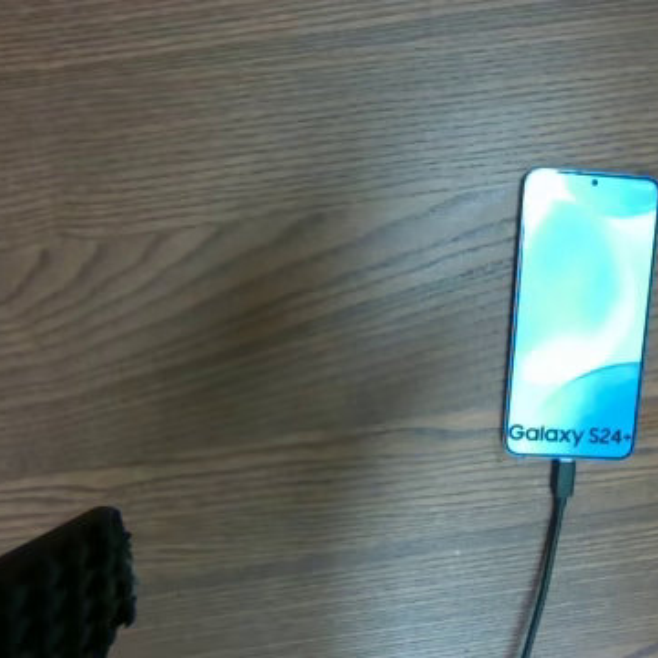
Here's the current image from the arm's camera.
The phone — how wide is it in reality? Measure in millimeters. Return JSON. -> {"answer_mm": 74}
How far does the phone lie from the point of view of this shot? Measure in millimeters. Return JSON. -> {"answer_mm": 326}
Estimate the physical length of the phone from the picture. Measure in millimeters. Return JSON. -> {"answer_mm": 157}
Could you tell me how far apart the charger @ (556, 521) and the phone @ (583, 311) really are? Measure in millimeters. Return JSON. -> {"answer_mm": 124}
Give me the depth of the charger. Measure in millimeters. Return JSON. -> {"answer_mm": 346}
